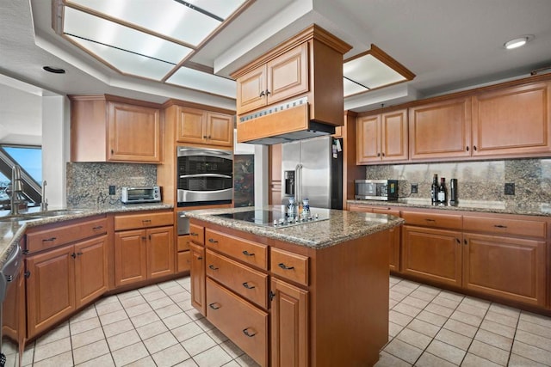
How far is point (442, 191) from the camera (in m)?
3.34
